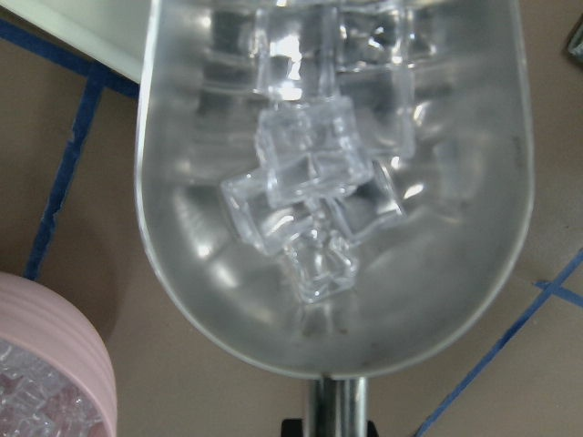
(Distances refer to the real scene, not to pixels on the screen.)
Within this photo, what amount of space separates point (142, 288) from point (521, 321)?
1.100 feet

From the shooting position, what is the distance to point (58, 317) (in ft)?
0.835

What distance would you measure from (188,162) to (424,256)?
0.348ft

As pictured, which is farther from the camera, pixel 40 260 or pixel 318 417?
pixel 40 260

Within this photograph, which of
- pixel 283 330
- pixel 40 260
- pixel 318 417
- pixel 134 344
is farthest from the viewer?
pixel 134 344

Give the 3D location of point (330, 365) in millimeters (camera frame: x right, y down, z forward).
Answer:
(11, 44, 125)

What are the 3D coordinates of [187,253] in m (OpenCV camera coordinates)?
(-0.040, 0.014, 0.158)

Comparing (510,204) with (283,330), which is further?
(510,204)

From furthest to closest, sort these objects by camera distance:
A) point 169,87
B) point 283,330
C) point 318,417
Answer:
1. point 169,87
2. point 283,330
3. point 318,417

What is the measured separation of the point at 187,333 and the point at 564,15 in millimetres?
355

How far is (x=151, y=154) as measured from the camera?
0.531ft

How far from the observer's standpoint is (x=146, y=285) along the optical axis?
12.70 inches

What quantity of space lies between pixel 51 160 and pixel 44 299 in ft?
0.289

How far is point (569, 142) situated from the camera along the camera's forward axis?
0.310 metres

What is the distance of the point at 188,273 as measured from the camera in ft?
0.496

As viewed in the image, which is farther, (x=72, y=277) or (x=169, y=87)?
(x=72, y=277)

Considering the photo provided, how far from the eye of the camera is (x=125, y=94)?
259 mm

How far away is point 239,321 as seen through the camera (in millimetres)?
142

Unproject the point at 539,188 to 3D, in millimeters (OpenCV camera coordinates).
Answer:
(191, -23, 325)

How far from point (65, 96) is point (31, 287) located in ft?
0.396

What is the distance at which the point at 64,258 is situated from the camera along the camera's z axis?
304mm

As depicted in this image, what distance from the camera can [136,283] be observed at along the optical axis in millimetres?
321

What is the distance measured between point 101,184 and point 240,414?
0.252 m
